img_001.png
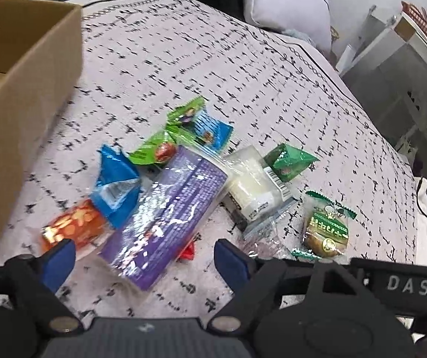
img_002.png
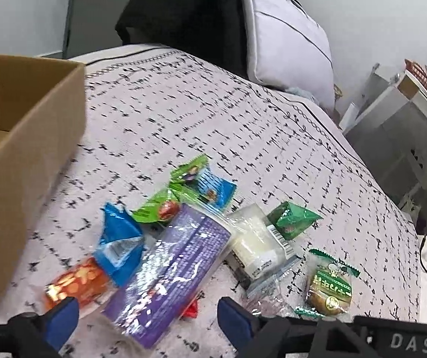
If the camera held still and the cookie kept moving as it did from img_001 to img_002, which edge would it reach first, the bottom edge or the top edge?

the bottom edge

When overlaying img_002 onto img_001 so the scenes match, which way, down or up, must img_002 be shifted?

up

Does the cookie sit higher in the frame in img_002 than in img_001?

no

